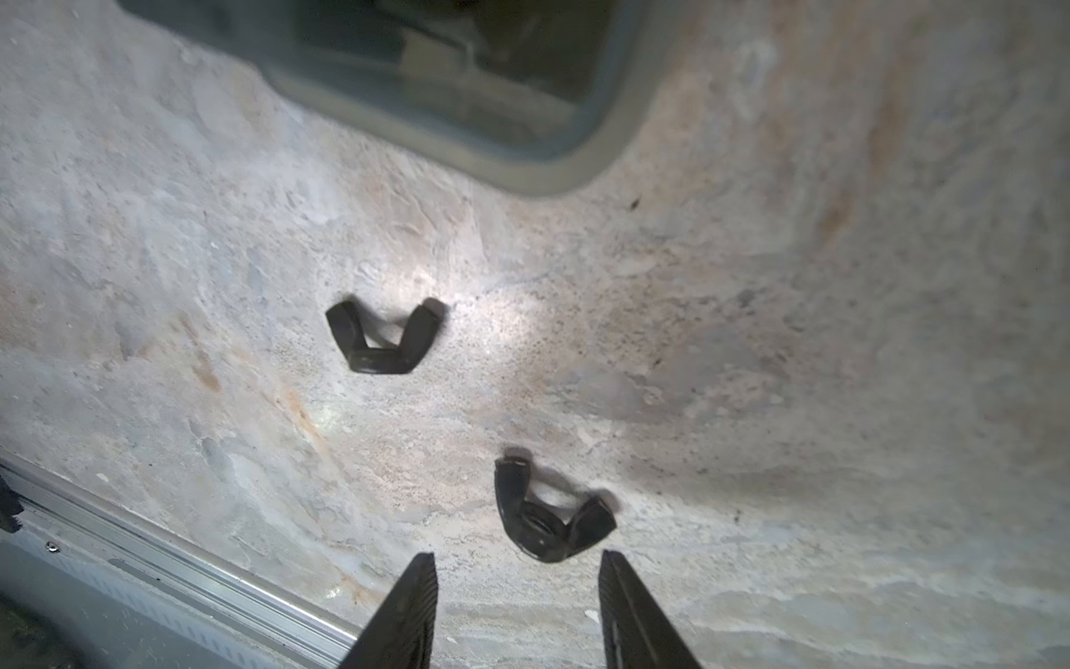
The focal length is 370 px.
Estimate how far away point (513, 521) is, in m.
0.125
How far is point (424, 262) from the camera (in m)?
0.103
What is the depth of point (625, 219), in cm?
8.4
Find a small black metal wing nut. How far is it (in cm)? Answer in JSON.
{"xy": [551, 539], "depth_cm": 12.3}
